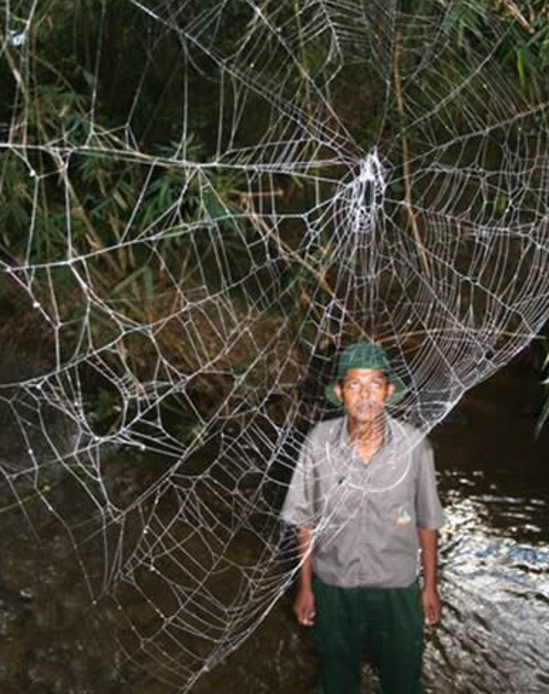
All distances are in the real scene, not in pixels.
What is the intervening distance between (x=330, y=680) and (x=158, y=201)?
1458 millimetres

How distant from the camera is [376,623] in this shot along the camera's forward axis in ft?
6.47

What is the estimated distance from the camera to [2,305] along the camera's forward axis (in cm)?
402

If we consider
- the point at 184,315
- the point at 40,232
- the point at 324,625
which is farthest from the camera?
the point at 184,315

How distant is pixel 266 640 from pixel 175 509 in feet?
2.40

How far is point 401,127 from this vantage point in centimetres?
223

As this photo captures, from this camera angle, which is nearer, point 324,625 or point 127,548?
point 324,625

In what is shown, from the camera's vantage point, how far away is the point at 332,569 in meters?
1.92

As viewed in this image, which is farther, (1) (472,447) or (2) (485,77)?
(1) (472,447)

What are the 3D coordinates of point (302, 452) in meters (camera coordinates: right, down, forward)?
(0.06, 0.24, 1.94)

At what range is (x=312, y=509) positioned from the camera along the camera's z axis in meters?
1.90

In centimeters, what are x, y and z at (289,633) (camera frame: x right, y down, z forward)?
(5, 87, 265)

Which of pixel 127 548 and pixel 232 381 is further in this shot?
pixel 232 381

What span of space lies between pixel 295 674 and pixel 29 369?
6.02 feet

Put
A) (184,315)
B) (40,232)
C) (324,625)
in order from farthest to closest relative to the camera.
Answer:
(184,315), (40,232), (324,625)

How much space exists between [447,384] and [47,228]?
1332 millimetres

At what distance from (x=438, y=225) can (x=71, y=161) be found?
1309 mm

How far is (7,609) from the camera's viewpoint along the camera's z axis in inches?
100.0

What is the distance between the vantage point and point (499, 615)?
9.38ft

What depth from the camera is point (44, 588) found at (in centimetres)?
265

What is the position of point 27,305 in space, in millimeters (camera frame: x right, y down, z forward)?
(-1073, -183, 3739)

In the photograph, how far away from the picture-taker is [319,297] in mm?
3209

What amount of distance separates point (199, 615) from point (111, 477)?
35.0 inches
